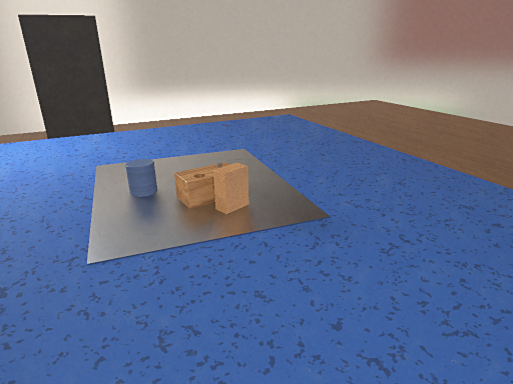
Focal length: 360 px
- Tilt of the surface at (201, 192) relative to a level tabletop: 90 degrees
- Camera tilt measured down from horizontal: 23 degrees
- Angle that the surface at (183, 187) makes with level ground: 89 degrees
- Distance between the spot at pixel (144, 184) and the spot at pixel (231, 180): 7.2 inches
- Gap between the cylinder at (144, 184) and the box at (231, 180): 5.6 inches
